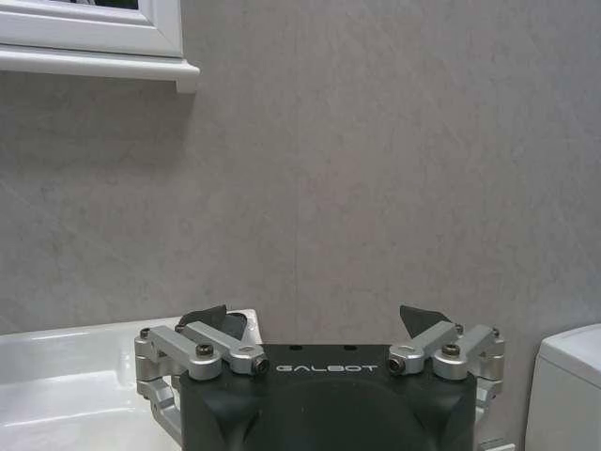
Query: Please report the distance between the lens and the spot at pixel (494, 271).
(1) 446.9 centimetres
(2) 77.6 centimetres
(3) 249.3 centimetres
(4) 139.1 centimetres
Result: (2) 77.6 centimetres
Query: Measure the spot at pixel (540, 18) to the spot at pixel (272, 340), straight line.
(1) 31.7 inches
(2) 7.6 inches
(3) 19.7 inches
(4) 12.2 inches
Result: (1) 31.7 inches
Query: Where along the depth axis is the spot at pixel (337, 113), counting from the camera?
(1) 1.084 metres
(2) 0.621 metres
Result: (2) 0.621 metres
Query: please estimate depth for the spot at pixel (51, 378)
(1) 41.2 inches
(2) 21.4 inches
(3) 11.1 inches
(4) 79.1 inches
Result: (2) 21.4 inches
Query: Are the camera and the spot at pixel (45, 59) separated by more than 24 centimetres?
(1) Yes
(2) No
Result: (1) Yes
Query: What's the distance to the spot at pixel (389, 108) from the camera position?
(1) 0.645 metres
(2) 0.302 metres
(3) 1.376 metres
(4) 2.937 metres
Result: (1) 0.645 metres
